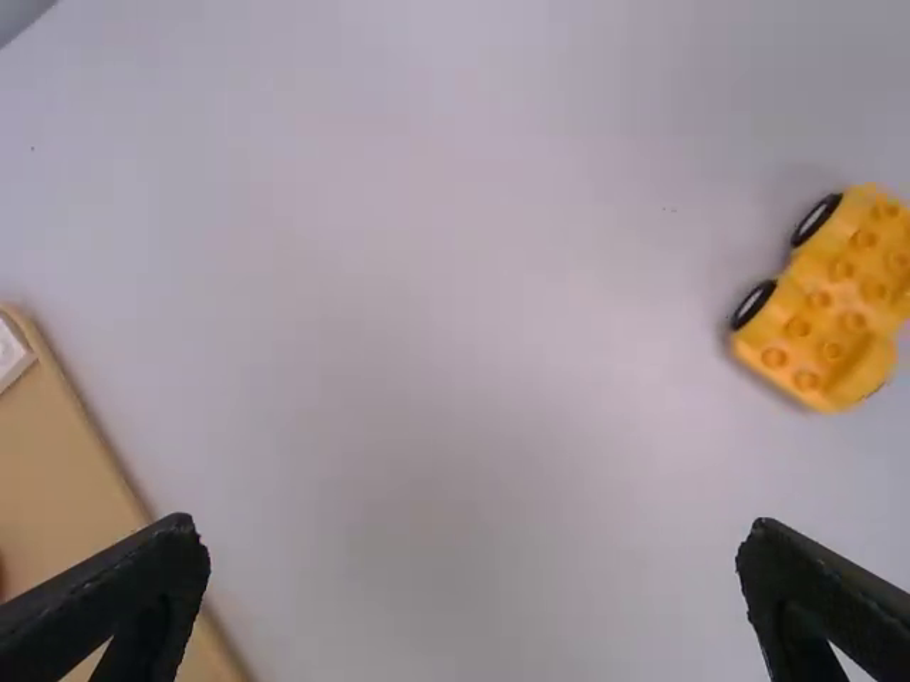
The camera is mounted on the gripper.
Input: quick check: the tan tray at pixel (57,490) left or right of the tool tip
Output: Left, no doubt.
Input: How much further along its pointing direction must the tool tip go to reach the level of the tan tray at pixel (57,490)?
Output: 0.165 m in the pointing direction.
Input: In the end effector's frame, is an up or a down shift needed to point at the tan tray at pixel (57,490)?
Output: You'd move down.
